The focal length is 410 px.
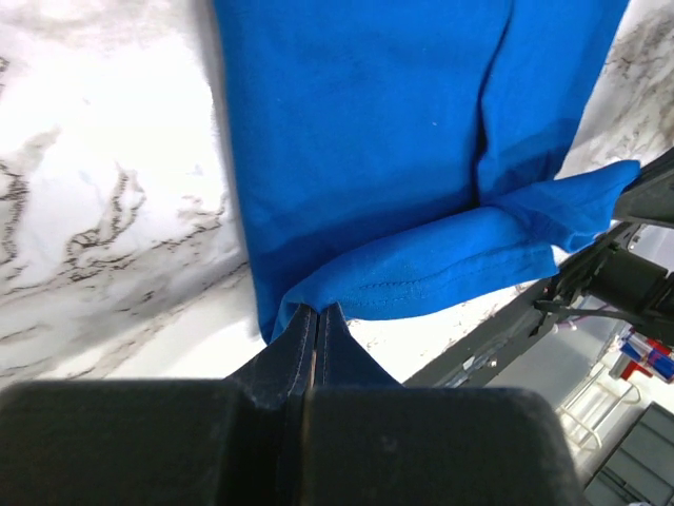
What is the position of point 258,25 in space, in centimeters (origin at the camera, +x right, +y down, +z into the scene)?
(-2.3, -6.5, 11.4)

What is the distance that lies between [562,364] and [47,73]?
0.770 meters

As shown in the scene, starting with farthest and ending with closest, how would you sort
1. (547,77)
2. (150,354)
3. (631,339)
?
1. (631,339)
2. (547,77)
3. (150,354)

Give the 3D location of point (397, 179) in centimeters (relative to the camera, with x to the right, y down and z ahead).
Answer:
(2.6, -3.6, 18.8)

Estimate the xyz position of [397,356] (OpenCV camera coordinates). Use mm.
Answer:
(40, 68, 284)

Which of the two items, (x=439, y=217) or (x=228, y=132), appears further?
(x=439, y=217)

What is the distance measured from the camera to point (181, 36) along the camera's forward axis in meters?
0.107

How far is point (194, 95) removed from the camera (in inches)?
4.59

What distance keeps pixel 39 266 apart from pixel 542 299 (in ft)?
1.415

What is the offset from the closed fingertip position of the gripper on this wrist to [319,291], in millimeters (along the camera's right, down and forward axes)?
(-1, -7, -2)

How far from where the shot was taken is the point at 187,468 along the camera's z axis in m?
0.031

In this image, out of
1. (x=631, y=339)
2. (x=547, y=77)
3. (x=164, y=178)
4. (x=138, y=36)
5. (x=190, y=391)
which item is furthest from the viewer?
(x=631, y=339)

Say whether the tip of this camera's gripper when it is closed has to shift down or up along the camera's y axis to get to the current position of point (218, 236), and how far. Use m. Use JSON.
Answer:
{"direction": "up", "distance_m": 0.026}

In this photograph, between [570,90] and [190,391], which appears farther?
[570,90]

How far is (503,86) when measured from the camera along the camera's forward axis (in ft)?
0.654

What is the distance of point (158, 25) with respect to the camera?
0.337 feet

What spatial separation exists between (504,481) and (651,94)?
419mm

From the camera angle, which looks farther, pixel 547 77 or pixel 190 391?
pixel 547 77

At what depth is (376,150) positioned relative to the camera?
0.560 ft

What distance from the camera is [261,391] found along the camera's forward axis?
0.234 feet

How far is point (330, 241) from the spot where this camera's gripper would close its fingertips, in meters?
0.040

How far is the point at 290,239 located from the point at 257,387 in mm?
96

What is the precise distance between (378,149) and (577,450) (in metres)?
2.669

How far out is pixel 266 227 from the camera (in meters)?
0.154

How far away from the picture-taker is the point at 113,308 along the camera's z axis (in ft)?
0.439

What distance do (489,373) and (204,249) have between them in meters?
0.378

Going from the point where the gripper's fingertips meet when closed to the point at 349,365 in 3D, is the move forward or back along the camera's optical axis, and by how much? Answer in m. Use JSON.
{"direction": "back", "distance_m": 0.062}
